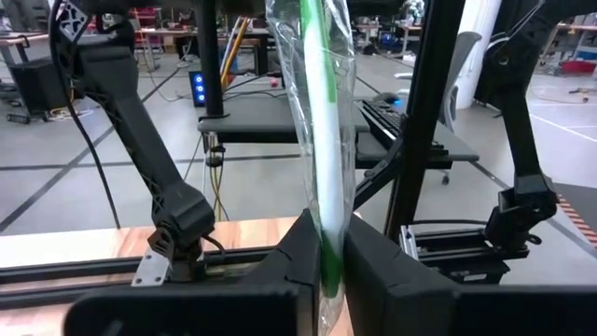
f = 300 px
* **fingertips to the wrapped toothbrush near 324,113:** 4.2 centimetres
